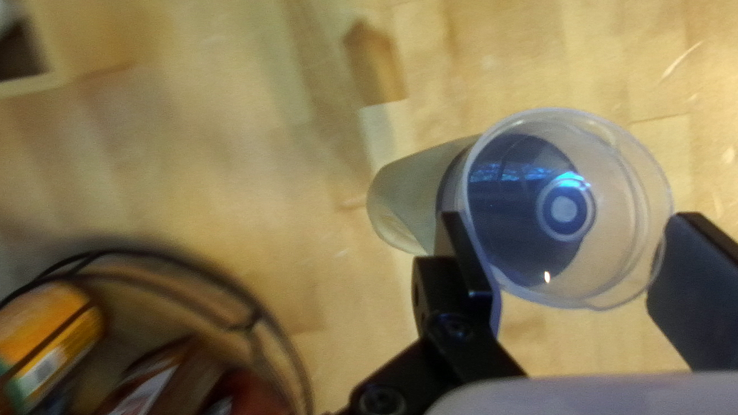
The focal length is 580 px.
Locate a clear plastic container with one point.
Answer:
(569, 213)

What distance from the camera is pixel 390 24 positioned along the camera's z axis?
1.023 feet

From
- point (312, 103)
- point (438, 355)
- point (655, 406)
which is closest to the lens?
point (655, 406)

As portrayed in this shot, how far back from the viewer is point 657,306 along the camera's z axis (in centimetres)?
16.1

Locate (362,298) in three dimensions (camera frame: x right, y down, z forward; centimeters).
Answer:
(-0.4, 6.0, 38.3)

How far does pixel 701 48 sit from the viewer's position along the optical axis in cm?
29.9

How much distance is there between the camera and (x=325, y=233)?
0.367 metres

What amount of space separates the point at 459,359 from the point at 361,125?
0.799ft

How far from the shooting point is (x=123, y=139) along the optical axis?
0.359 meters

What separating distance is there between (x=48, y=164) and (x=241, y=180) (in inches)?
5.27

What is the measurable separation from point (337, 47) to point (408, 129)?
60 mm

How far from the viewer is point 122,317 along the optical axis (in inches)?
15.06

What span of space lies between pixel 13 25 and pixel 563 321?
1.202 ft

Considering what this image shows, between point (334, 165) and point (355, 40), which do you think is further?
point (334, 165)

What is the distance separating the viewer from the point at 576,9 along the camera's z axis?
29.8 centimetres

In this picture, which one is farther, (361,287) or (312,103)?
(361,287)

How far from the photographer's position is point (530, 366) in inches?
15.13

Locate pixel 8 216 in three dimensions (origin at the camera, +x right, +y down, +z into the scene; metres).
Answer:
(-0.255, 0.006, 0.395)
